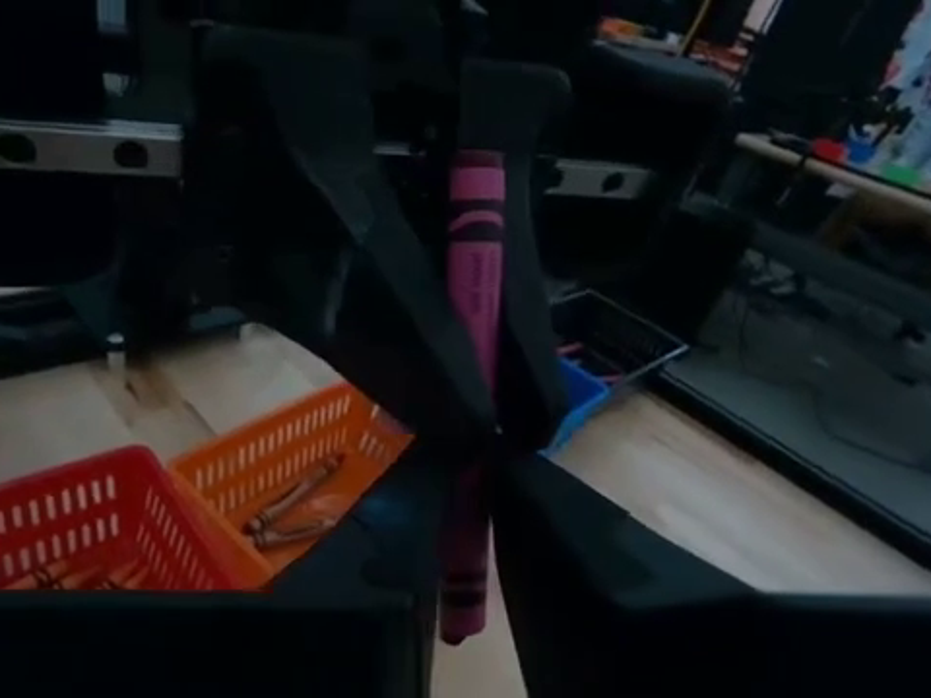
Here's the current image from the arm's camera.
**Question:** Which direction, left or right, would a camera pan that heads toward the orange tray at pixel x=249, y=466?
**Answer:** Left

**Question:** If the red basket at pixel x=94, y=514 were knocked straight sideways toward the farther of the photo's left and right edges, which edge would it head for, right or left?
**Answer:** Right

**Question:** Moving the orange tray at pixel x=249, y=466 the least distance sideways to touch a side border, which border, left or right, would it touch?
**Answer:** Left

